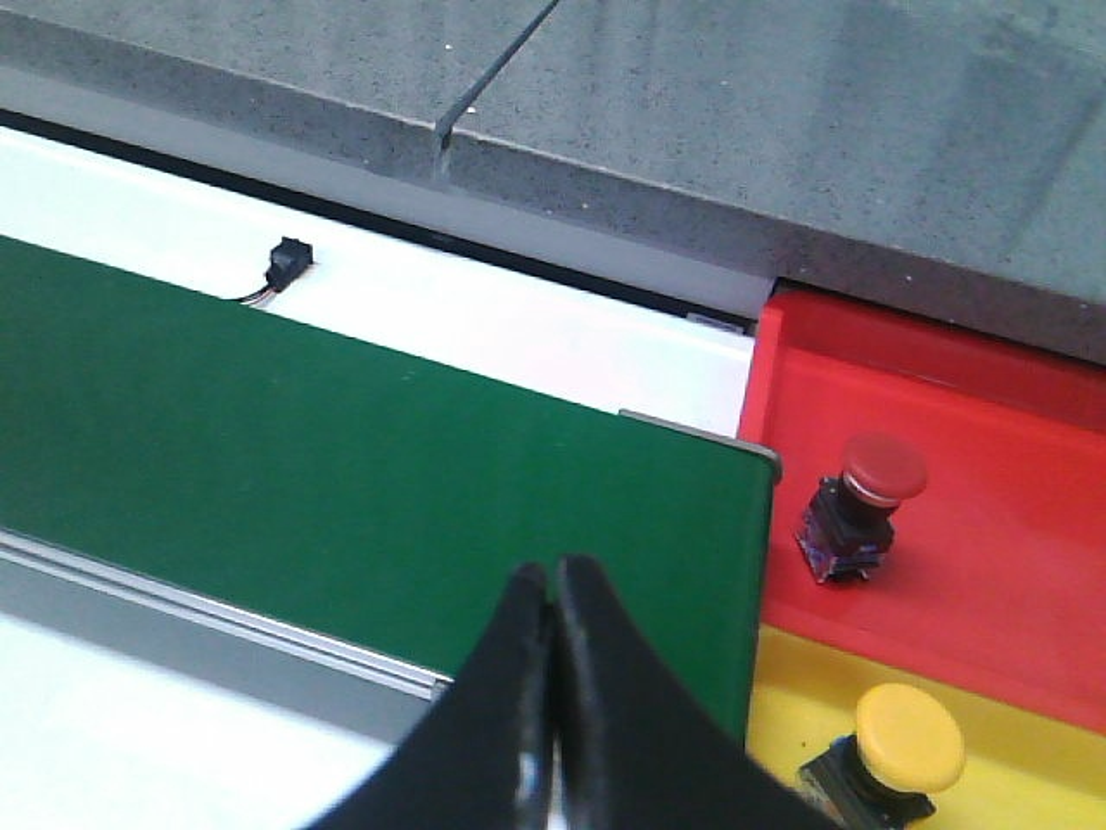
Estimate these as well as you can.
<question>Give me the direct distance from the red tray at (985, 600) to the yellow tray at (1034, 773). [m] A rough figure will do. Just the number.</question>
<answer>0.09</answer>
